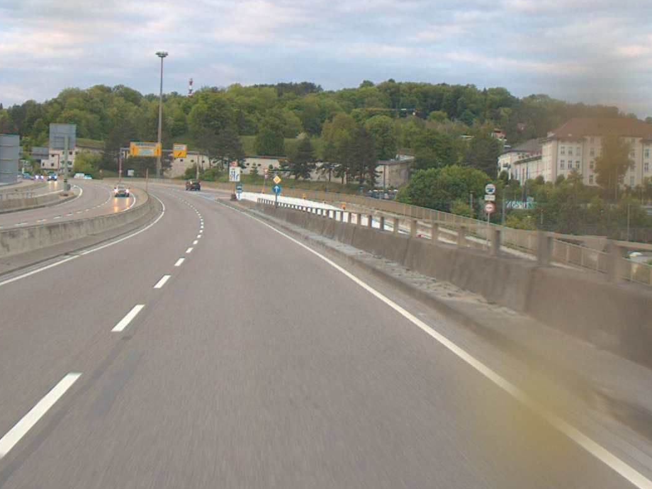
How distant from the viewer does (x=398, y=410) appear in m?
7.62

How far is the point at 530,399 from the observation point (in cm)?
817

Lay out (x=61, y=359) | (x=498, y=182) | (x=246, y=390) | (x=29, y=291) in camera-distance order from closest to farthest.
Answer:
(x=246, y=390) → (x=61, y=359) → (x=29, y=291) → (x=498, y=182)

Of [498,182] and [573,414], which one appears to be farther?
[498,182]

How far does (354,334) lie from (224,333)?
1512 millimetres

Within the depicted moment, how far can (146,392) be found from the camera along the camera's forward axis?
809 centimetres

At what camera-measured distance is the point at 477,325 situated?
12259 mm

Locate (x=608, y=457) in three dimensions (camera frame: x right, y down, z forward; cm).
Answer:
(169, 121, 625)

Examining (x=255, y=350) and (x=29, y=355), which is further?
(x=255, y=350)

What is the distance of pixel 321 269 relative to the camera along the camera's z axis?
908 inches

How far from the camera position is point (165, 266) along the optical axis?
2334 centimetres

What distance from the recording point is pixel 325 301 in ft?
51.8

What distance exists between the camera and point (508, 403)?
26.1ft

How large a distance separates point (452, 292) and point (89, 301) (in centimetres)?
540

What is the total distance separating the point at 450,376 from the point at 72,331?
476 cm

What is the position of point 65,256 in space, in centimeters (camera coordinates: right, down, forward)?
(-688, 30, 2650)

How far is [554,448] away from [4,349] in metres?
5.91

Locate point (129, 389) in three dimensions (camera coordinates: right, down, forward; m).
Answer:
(-1.60, 1.13, 8.25)

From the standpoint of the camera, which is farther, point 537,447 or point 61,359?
point 61,359

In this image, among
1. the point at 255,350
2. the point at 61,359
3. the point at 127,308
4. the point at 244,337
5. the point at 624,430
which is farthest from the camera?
the point at 127,308

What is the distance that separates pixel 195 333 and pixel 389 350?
2436 mm

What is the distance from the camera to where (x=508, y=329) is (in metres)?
11.0

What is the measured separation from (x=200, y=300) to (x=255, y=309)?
155 cm
